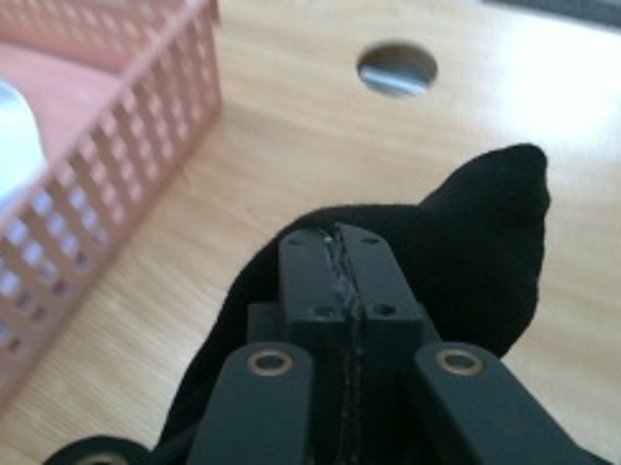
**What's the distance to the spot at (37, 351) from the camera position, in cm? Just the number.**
24.0

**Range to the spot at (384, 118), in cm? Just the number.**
32.5

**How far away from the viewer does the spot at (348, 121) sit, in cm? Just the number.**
32.4

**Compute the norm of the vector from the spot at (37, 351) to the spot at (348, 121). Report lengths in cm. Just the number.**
20.3

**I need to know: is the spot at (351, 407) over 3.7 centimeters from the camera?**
yes

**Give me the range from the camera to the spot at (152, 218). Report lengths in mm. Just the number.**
289

